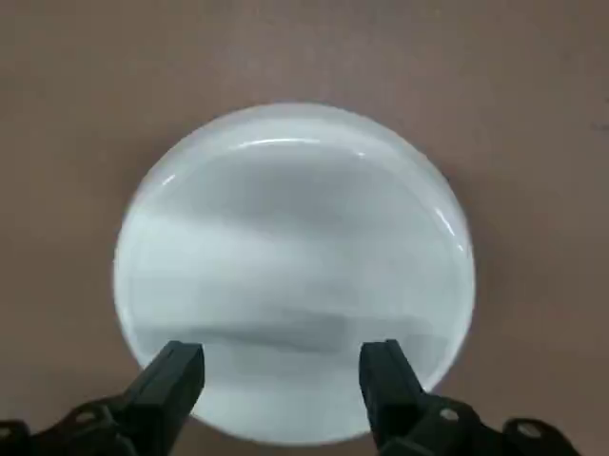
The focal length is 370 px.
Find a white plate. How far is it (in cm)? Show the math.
Location: (292, 237)
Edge pixels: (114, 274), (473, 274)
Size in the image = 473 - 114 = 359 px
Actual size ≈ 16.4 cm
Distance = focal length * actual size / size in the image = 370 * 16.4 / 359 = 16.9 cm
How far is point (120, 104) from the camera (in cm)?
17.2
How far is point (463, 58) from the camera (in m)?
0.16
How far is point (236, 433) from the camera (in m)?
0.19
